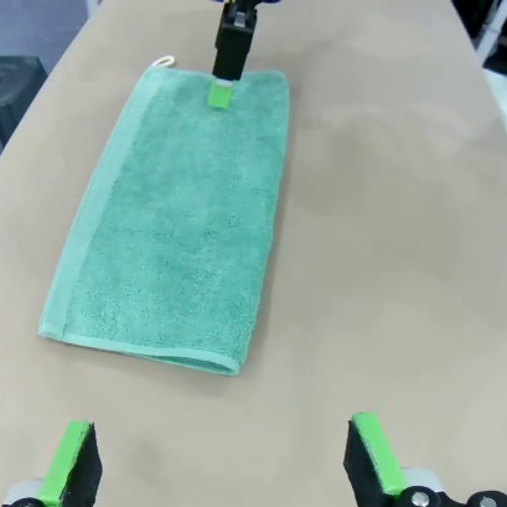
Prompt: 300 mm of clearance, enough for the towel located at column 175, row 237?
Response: yes

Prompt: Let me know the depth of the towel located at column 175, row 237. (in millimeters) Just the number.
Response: 390

